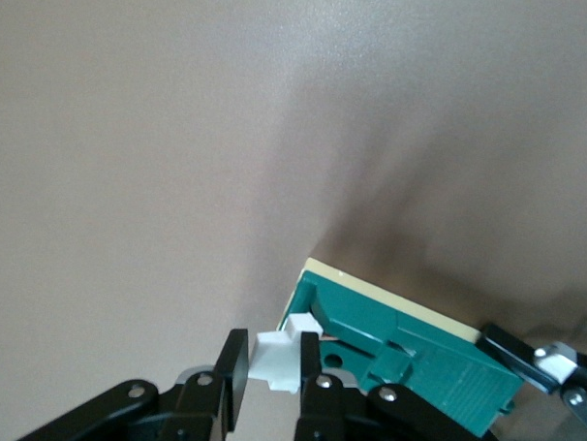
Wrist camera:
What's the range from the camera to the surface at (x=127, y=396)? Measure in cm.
10.8

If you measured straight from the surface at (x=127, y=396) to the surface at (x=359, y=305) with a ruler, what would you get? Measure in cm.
10.9

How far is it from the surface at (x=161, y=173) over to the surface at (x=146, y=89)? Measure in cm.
4.4

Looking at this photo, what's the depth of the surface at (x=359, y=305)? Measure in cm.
18.1

